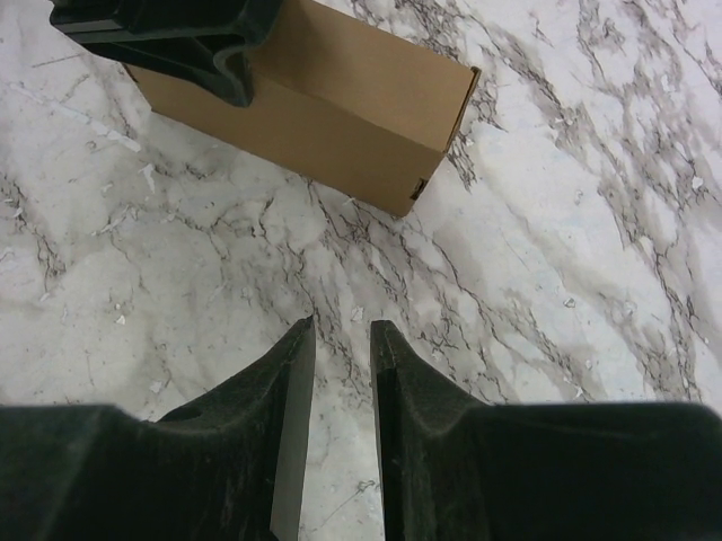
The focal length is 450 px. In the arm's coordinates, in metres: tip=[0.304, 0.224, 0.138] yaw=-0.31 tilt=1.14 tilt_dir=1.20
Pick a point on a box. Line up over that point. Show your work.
Box: at (357, 107)
Where the gripper would land: (318, 354)
Gap right in the image ≈ 0.009 m
Gap up in the image ≈ 0.105 m
Image right, in the arm's axes = (cos(yaw), sin(yaw)) = (cos(-0.31), sin(-0.31)) = (0.952, -0.305)
Image up, in the arm's axes = (-sin(yaw), cos(yaw)) = (0.305, 0.952)
Move = gap right · image right + gap up · image up = 0.009 · (0.952, -0.305) + 0.105 · (0.305, 0.952) = (0.041, 0.097) m
Goal = tip + move = (0.304, 0.224) + (0.041, 0.097) = (0.345, 0.321) m
Distance to move = √(0.041² + 0.097²) = 0.105 m
Already lined up (within 0.02 m)? 0.105 ≥ 0.02, so no
